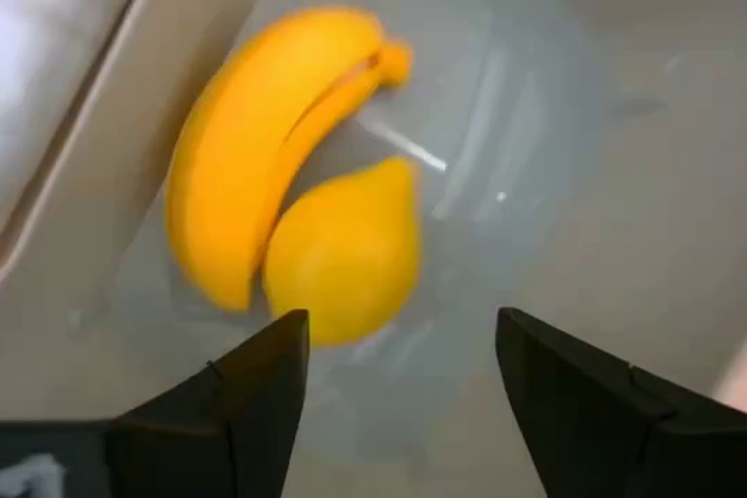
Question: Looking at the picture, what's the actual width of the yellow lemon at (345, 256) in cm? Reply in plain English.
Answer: Around 4.2 cm across.

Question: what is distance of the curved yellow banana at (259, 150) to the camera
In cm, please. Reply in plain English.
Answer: Its depth is about 11.3 cm.

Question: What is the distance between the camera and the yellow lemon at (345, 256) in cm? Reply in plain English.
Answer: Somewhere near 11.5 cm.

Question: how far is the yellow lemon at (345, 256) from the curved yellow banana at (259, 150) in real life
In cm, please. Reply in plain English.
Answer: Looks like 3.4 cm.

